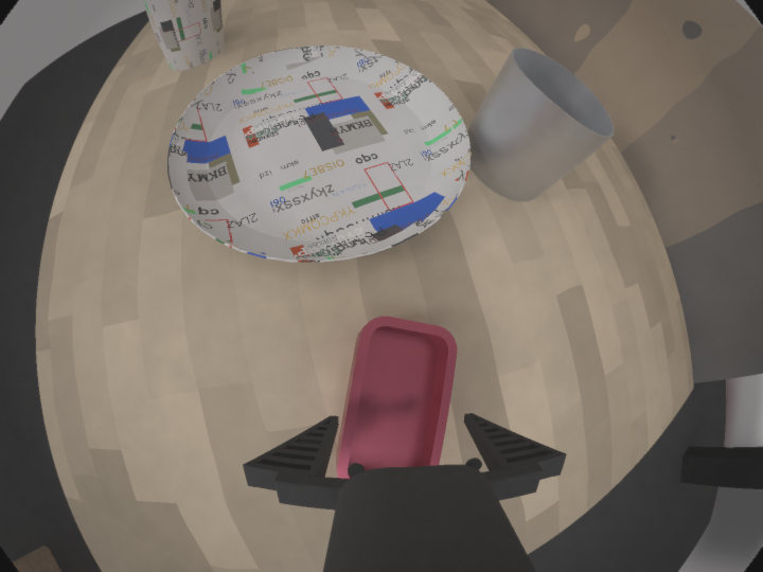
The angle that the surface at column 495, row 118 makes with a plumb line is 2 deg.
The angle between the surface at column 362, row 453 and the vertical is 90 deg.
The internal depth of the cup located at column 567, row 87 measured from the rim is 96mm.
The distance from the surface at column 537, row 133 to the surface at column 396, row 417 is 205mm.
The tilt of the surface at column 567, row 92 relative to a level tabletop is 89 deg.
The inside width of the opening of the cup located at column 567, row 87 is 95mm.
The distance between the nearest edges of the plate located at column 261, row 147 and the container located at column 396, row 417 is 35mm.
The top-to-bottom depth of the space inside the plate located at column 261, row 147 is 25mm.
